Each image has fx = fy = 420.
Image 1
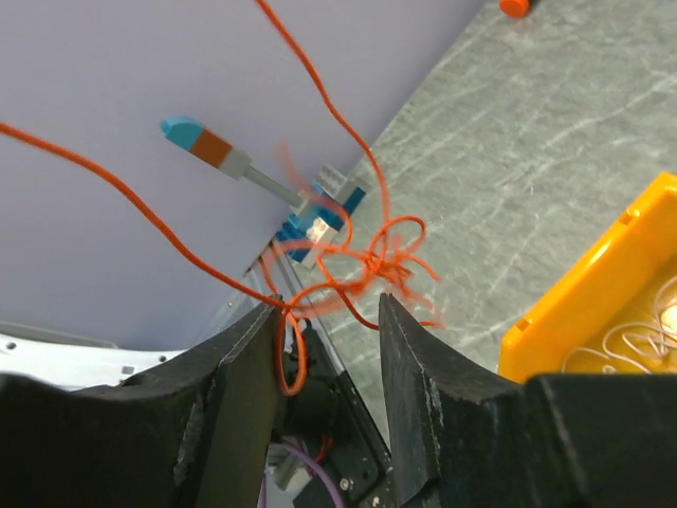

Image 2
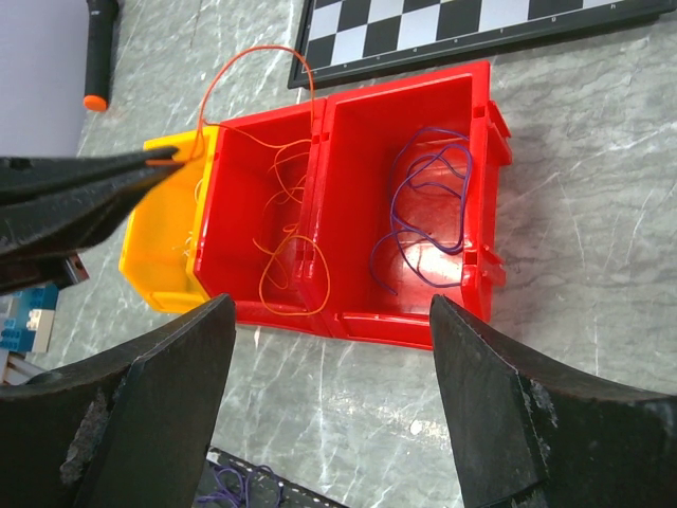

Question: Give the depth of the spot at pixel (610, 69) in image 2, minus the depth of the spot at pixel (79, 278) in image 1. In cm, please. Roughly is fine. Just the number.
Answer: -29

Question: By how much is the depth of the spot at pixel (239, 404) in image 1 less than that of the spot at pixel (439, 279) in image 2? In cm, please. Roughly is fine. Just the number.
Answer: 23

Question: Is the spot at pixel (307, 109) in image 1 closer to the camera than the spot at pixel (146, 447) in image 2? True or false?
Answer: False

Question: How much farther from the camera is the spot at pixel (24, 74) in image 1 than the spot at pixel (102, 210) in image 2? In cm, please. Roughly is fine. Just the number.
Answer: 19

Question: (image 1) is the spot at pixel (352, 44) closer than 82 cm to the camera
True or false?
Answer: True

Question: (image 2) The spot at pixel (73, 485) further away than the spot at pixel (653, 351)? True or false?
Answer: False

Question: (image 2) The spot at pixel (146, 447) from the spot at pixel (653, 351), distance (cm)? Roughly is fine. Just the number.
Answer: 27

